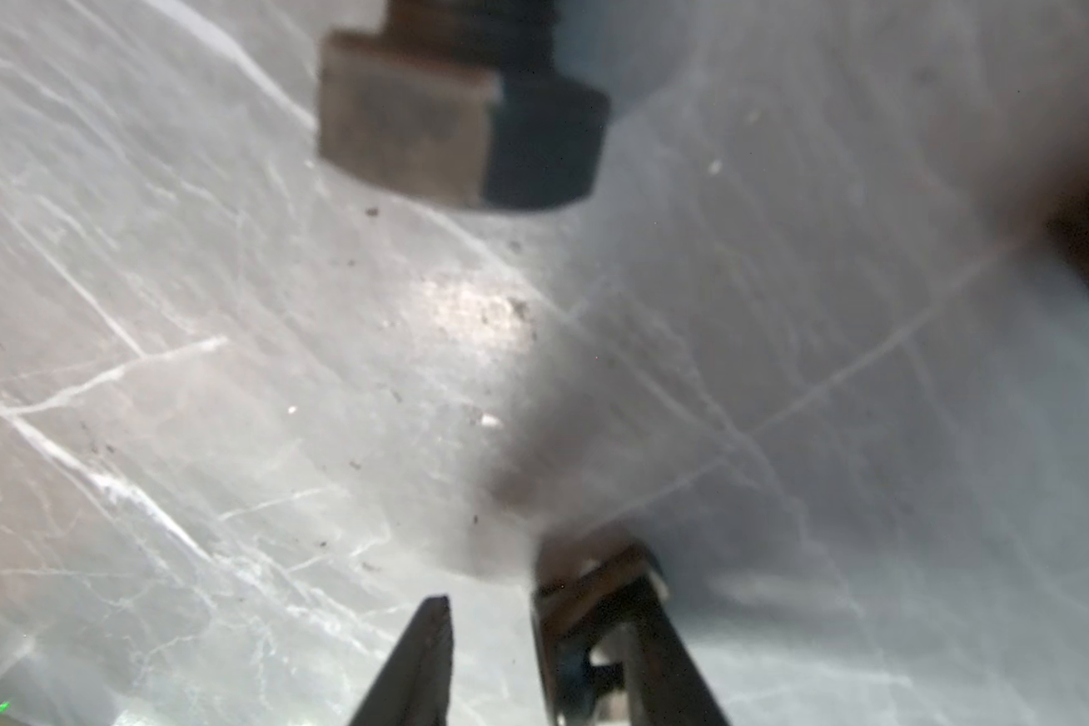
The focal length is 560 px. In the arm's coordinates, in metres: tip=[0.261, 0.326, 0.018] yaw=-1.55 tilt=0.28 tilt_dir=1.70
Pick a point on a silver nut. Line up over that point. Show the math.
Silver nut: at (570, 658)
Going straight down, the gripper lands at: (544, 631)
Offset right in the picture ≈ 0.005 m
Offset up in the picture ≈ 0.000 m
Picture right, in the arm's axes = (cos(yaw), sin(yaw)) = (cos(-1.55), sin(-1.55)) = (0.021, -1.000)
Picture up, in the arm's axes = (-sin(yaw), cos(yaw)) = (1.000, 0.021)
Move = offset right * picture right + offset up * picture up = 0.005 * (0.021, -1.000) + 0.000 * (1.000, 0.021) = (0.000, -0.005) m
Goal = tip + move = (0.261, 0.326) + (0.000, -0.005) = (0.261, 0.321) m
Length of the move = sqrt(0.000^2 + (-0.005)^2) = 0.005 m
Lined up to begin with (within 0.02 m)? 0.005 < 0.02, so yes
